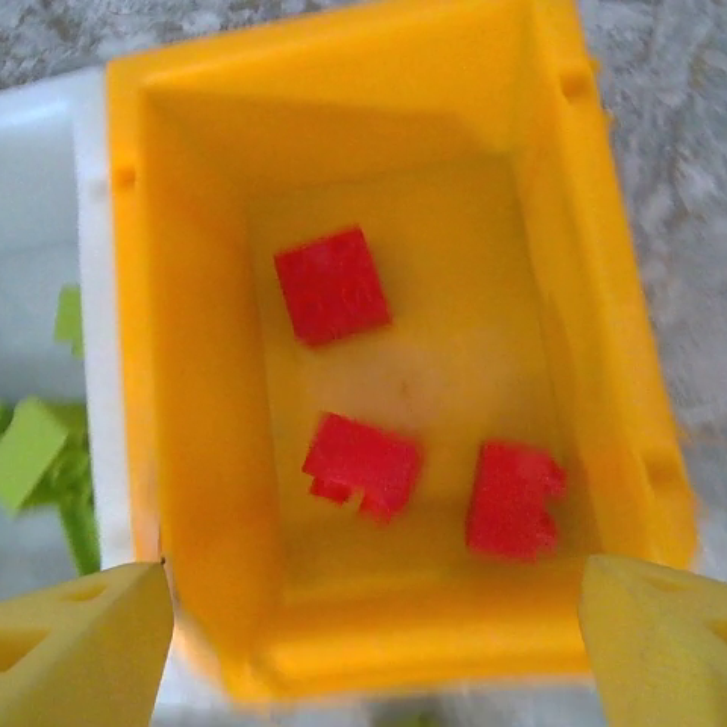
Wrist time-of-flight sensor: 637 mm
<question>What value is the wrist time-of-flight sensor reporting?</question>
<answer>637 mm</answer>
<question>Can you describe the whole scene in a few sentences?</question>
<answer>An open orange-yellow bin holds three red toy bricks on its floor. To its left is a white bin with bright green pieces inside, and both sit on a mottled grey surface. Two yellow gripper fingers reach in from the bottom corners.</answer>
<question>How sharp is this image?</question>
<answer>It is rather soft and slightly blurry.</answer>
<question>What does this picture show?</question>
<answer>It shows a gripper's view down into an orange-yellow bin containing three red toy bricks, next to a white bin with green pieces.</answer>
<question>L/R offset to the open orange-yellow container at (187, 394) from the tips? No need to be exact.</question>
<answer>2 inches left to line up with the open orange-yellow container at (187, 394).</answer>
